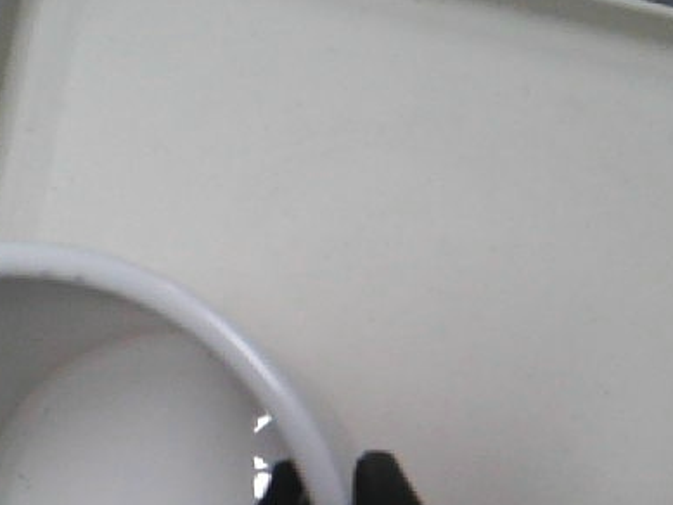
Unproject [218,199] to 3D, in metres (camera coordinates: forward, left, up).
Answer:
(0.215, 0.030, 0.013)

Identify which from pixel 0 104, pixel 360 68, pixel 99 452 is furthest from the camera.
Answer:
pixel 360 68

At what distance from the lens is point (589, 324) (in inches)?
8.97

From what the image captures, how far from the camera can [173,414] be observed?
161 millimetres

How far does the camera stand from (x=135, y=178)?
211mm

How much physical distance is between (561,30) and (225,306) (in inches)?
4.70

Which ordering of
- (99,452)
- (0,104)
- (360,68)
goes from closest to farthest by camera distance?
(99,452) < (0,104) < (360,68)

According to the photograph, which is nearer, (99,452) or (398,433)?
(99,452)

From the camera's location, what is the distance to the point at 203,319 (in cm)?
10.8

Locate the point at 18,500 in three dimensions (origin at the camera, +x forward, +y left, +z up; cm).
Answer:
(15.8, 6.0, -4.7)

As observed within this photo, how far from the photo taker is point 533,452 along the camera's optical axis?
8.62 inches

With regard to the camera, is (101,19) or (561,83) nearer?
(101,19)

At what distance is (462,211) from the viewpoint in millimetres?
227

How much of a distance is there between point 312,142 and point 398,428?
7.6 cm

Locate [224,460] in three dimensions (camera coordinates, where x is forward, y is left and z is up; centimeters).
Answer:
(16.1, 2.1, -4.0)

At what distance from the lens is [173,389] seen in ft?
0.527

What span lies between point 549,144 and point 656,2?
5.7 cm

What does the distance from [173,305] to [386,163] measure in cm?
12.5

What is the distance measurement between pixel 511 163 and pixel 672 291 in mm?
56

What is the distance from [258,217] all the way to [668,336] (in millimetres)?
115

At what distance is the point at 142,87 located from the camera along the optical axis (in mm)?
216

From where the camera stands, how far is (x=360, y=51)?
0.229m

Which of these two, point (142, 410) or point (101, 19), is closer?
point (142, 410)
